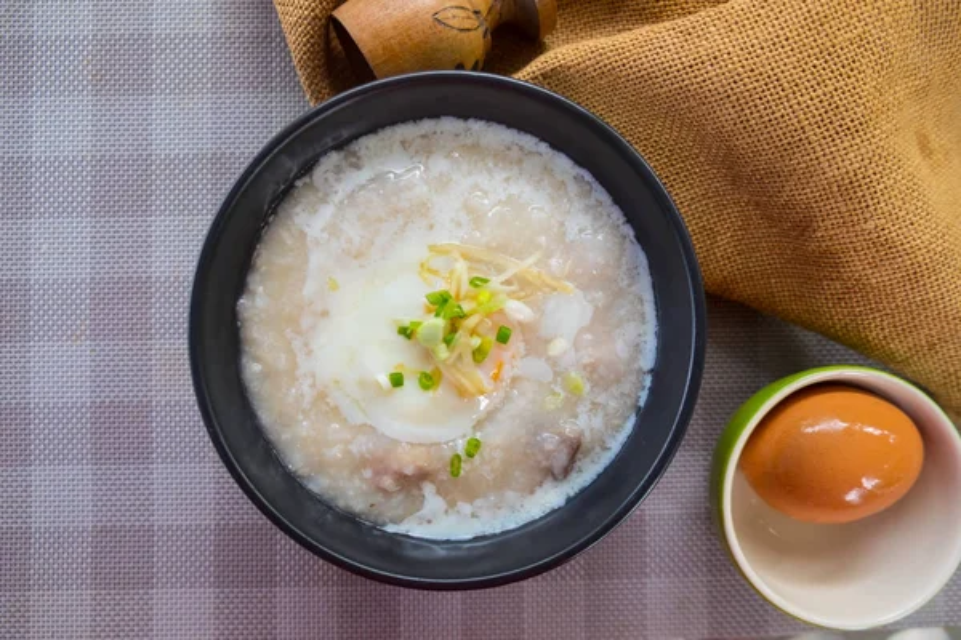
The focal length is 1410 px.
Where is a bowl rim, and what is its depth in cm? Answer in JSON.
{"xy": [683, 397], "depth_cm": 43.1}
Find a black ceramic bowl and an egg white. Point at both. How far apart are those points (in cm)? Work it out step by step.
Black ceramic bowl: pixel (359, 533), depth: about 44.2 cm
Egg white: pixel (380, 354), depth: about 43.8 cm
Gap across the image: about 5.7 cm
Depth gap = 44.2 - 43.8 = 0.4 cm
Distance = sqrt(gap across the image^2 + depth gap^2) = sqrt(5.7^2 + 0.4^2) = 5.7 cm
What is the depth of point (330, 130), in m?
0.437
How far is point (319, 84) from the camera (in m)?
0.466
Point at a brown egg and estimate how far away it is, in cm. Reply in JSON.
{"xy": [833, 455], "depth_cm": 45.0}
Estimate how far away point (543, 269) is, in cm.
44.2
